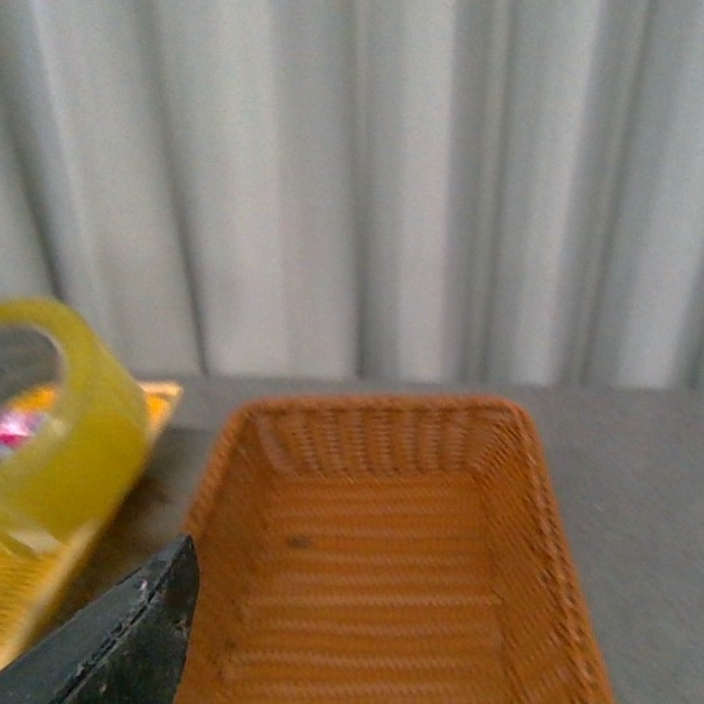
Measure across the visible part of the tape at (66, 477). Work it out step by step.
Physical size: about 11.4 cm
Edge pixels: (11, 302), (11, 553)
Size in pixels = 553 - 302 = 251 px
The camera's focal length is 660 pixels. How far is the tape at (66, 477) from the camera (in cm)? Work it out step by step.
Distance = focal length * physical size / size in pixels = 660 * 11.4 / 251 = 30.0 cm
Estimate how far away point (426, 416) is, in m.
0.544
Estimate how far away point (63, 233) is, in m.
0.646
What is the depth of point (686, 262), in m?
0.642
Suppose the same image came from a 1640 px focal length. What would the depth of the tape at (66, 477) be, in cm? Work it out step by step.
Distance = focal length * physical size / size in pixels = 1640 * 11.4 / 251 = 74.5 cm
